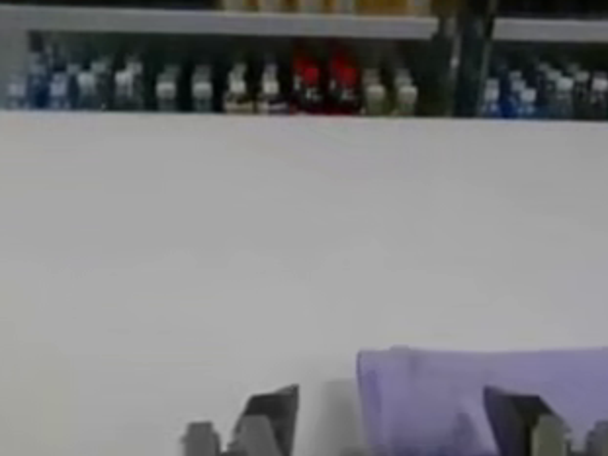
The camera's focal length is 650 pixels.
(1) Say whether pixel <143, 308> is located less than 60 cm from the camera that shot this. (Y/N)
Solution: Y
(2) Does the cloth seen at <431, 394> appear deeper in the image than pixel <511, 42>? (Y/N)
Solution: N
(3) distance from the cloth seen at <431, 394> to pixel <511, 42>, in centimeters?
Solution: Straight line: 147.6 cm.
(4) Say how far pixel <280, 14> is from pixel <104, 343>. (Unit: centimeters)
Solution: Best guess: 107.0 cm.
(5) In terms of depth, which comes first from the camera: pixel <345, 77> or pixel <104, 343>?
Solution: That would be pixel <104, 343>.
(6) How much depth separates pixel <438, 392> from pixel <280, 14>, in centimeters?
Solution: I'd say 100.2 cm.
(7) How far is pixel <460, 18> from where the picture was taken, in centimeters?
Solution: Approximately 120.6 cm.
